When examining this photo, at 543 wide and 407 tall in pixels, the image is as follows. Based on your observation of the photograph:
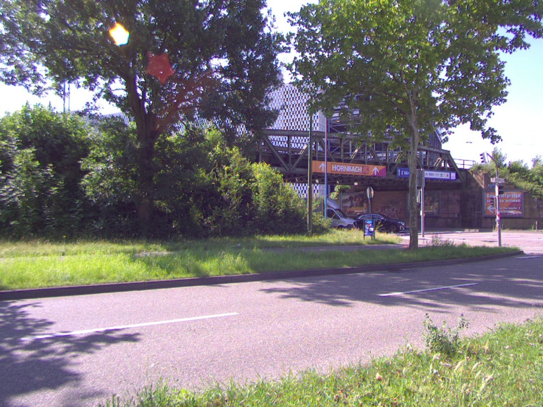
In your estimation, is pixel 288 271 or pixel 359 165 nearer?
pixel 288 271

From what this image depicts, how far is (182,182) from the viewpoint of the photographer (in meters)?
22.1

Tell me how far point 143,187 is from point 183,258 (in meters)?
10.7

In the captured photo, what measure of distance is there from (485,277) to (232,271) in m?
6.01

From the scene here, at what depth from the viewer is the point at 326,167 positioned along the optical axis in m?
36.6

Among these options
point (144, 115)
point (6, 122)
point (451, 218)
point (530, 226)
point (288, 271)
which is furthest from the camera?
point (451, 218)

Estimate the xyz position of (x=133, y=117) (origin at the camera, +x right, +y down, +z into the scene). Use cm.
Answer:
(-696, -420, 2023)

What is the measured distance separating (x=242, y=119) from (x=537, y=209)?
120ft

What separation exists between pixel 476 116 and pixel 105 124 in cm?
1784

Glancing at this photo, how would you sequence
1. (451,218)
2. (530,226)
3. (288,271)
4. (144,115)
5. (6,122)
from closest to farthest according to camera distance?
(288,271) < (144,115) < (6,122) < (530,226) < (451,218)

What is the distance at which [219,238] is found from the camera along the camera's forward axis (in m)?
19.2

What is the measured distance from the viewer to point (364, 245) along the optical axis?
53.7 feet

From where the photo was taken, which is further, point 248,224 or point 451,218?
point 451,218

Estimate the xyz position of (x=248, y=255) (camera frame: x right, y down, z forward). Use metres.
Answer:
(-0.66, 1.45, 11.39)

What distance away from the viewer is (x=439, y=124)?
60.4 feet

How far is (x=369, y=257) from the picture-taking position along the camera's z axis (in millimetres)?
12187

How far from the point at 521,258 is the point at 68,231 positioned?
19288 millimetres

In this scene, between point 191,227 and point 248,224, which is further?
point 248,224

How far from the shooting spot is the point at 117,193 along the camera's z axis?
19.0 m

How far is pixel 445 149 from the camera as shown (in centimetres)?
4477

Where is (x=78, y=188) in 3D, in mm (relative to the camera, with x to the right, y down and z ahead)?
(-10868, -824, 22478)

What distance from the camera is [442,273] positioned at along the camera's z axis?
33.8ft

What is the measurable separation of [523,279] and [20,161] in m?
21.2
